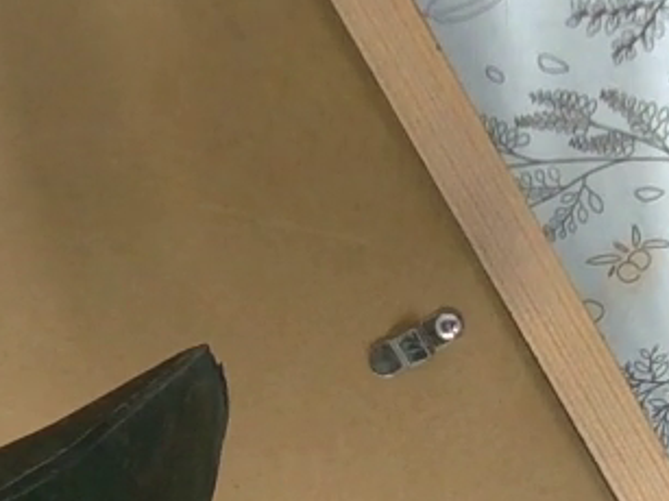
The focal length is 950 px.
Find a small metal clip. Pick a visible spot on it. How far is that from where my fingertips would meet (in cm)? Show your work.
Where the fingertips would meet: pixel (461, 371), depth ≈ 14.9 cm
Small metal clip: pixel (402, 351), depth ≈ 21.9 cm
Forward = object depth - fingertip depth = 21.9 - 14.9 = 7.0 cm
Right of the fingertips ≈ -1.4 cm
Down from the fingertips ≈ 0.4 cm
Distance = sqrt(forward^2 + right^2 + down^2) = sqrt(7.0^2 + (-1.4)^2 + 0.4^2) = 7.1 cm
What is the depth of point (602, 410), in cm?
22.3
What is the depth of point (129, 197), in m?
0.212
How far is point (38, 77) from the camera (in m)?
0.208
